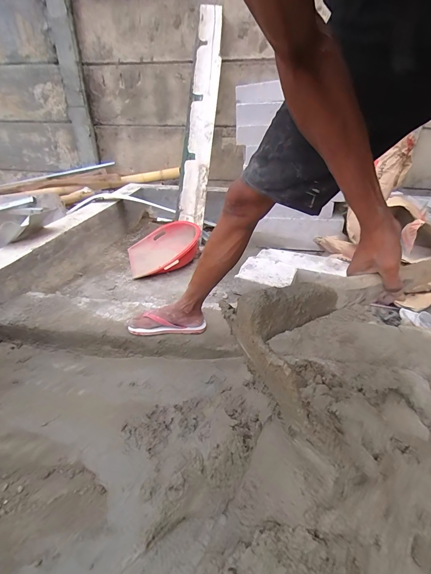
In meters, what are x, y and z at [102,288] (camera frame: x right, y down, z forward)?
(-0.510, 0.008, 1.315)

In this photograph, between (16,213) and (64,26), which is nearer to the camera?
(16,213)

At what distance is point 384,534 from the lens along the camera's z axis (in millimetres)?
502

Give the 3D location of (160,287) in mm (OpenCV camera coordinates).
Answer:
(-253, 3, 1337)

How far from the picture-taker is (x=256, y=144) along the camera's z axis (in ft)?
4.882

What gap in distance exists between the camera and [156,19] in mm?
1928

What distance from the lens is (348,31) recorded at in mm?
374

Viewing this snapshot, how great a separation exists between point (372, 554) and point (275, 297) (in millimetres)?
512

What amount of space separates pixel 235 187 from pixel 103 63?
7.194 ft

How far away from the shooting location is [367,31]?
36.8 cm

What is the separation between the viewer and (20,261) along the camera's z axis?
108.1 cm

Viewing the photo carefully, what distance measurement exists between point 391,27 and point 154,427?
0.836 metres

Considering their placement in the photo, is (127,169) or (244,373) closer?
(244,373)

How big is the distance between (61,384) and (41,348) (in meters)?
0.172

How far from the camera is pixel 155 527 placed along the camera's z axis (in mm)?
550

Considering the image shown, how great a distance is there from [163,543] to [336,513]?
32.6 centimetres

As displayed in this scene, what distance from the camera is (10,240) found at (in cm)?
114.0

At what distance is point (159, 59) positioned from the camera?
6.685ft

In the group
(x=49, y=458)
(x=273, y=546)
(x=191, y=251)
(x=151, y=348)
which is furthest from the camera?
(x=191, y=251)

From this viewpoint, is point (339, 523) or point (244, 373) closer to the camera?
point (339, 523)

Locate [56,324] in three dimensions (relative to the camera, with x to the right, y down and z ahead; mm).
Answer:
(-519, 124, 954)

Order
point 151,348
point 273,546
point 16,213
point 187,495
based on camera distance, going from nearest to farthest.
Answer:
point 273,546, point 187,495, point 151,348, point 16,213

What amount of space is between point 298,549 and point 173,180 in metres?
2.156
